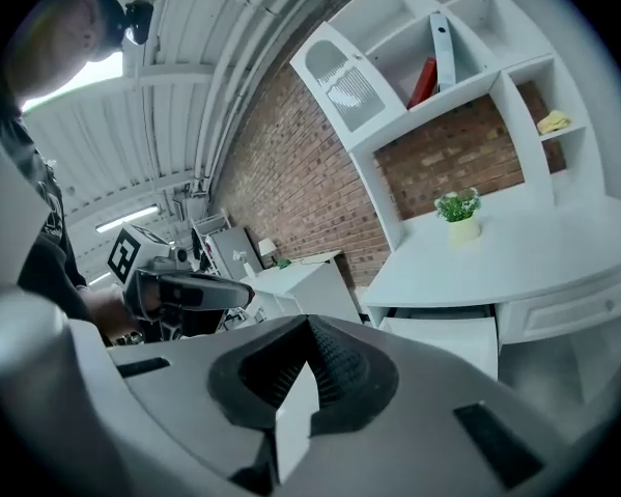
camera to the spot at x=278, y=336 distance pls
I need it in cm.
The spot at x=278, y=336 sits 8.1cm from the camera.
How far off is the spot at x=321, y=180 from whoever took this picture (cm)?
The z-distance from the camera to the spot at x=321, y=180 is 114.9cm.
depth of the spot at x=243, y=269
I need it in cm.
The distance between the lens and the spot at x=243, y=269 is 224.6cm.
